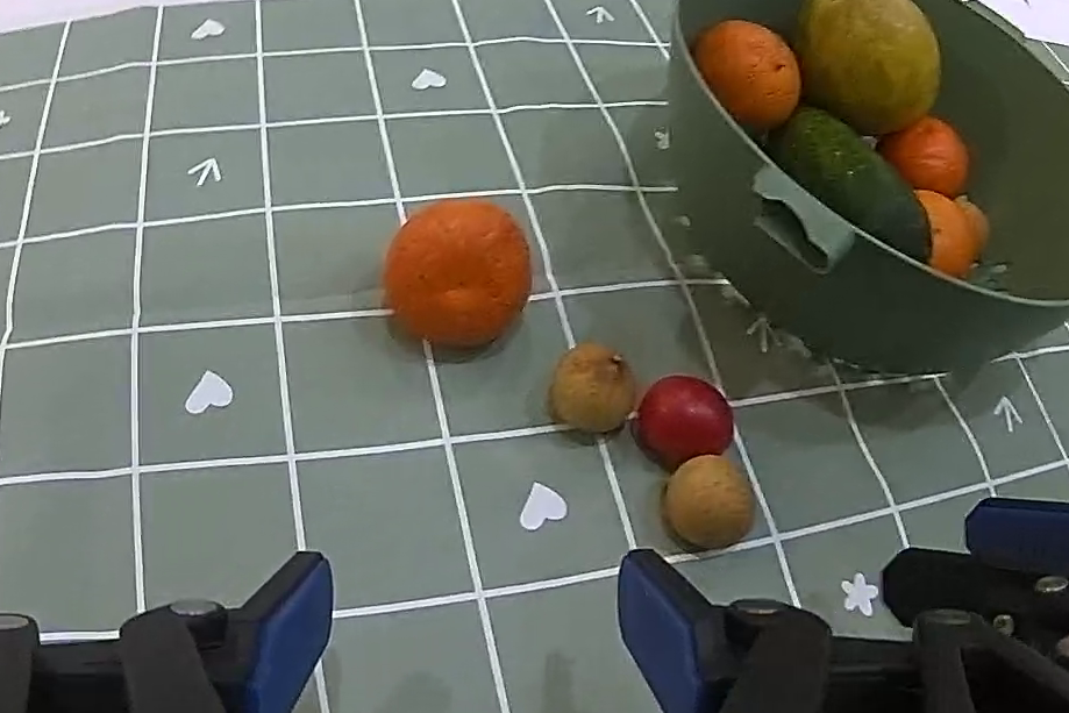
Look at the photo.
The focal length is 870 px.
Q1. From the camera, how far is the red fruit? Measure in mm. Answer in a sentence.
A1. It's 254 millimeters away.

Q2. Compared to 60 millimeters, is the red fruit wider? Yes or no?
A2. No

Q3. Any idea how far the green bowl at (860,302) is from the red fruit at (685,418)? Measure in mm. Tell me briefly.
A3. About 64 millimeters, straight-line.

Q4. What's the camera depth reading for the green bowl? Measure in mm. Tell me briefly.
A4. Looks like 243 millimeters.

